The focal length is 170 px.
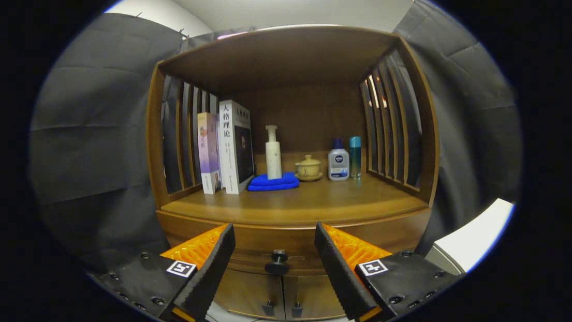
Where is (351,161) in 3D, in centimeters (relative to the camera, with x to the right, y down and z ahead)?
(20.1, 0.3, 49.1)

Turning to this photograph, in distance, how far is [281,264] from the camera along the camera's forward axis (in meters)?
0.21

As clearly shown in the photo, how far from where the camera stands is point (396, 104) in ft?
1.08

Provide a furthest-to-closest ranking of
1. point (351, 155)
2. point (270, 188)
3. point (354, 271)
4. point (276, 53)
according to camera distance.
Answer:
point (351, 155) → point (270, 188) → point (276, 53) → point (354, 271)

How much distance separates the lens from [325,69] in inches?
16.42

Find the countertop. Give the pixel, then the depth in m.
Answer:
(294, 202), 0.337 m

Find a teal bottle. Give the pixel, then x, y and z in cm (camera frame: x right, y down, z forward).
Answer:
[354, 155], at (20.7, -1.8, 48.1)

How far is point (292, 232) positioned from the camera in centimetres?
23.3

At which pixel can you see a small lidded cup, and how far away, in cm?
(308, 168), 49.1 cm

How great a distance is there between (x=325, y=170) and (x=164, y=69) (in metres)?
0.61

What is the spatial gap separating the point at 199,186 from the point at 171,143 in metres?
0.52

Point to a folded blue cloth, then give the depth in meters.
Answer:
(273, 183), 0.435 meters

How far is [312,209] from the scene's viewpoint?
0.29 meters

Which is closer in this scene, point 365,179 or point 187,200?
point 187,200

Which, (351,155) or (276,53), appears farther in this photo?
(351,155)

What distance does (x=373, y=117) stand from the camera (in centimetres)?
45.9

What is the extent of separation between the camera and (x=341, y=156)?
18.71 inches

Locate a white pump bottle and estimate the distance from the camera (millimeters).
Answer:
[273,154], 490 millimeters

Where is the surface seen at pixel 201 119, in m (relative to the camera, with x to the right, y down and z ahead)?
(-0.216, -0.123, 0.384)

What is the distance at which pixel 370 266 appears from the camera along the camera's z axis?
0.07 m

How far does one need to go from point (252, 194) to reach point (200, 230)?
0.17 meters

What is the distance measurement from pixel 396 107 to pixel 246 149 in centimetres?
43.7
